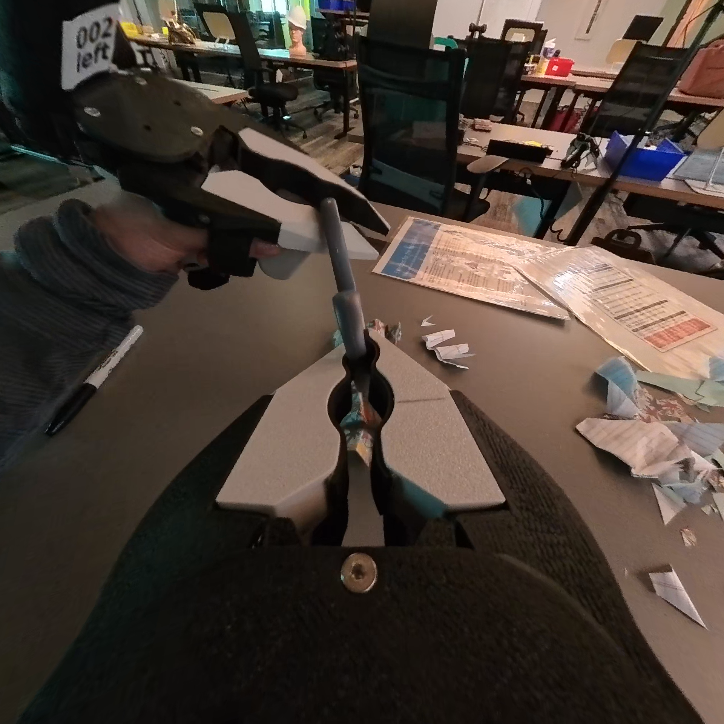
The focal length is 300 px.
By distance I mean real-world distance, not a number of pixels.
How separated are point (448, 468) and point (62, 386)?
0.270 m

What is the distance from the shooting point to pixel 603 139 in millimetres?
1683

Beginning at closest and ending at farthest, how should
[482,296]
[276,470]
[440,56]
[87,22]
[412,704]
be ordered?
[412,704], [276,470], [87,22], [482,296], [440,56]

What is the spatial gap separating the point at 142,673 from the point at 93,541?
26.0cm

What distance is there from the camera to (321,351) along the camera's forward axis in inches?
13.94

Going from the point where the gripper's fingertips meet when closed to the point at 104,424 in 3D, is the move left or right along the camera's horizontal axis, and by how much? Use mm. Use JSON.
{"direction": "left", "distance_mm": 236}

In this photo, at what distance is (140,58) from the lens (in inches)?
162.85

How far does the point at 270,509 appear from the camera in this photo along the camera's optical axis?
0.209ft

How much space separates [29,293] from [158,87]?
137 millimetres

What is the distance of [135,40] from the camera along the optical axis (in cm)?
381.4

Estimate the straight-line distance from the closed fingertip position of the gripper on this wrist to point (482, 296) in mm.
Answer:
344

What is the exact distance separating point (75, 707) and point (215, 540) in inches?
0.92

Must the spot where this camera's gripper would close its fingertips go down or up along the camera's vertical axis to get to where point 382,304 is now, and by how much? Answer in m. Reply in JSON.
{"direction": "up", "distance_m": 0.065}

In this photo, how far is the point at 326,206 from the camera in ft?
0.523

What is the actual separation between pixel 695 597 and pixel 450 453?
0.297 m

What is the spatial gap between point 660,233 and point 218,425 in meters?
3.623

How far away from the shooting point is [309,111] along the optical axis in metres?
4.677

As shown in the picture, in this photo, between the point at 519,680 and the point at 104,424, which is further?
the point at 104,424

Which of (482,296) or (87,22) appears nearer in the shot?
(87,22)

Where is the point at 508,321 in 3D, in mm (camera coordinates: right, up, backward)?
(196, 54, -408)

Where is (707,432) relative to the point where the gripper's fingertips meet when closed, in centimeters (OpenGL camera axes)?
(32.3, -8.0, -13.0)

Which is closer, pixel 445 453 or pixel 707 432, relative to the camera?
pixel 445 453

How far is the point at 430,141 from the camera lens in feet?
3.606

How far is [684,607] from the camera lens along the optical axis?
0.692ft

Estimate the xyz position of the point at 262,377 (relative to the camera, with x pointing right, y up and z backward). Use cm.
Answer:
(-10.6, -1.6, -32.5)

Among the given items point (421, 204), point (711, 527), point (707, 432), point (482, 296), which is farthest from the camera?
point (421, 204)

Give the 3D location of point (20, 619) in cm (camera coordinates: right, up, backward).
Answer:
(-21.4, -16.2, -19.1)
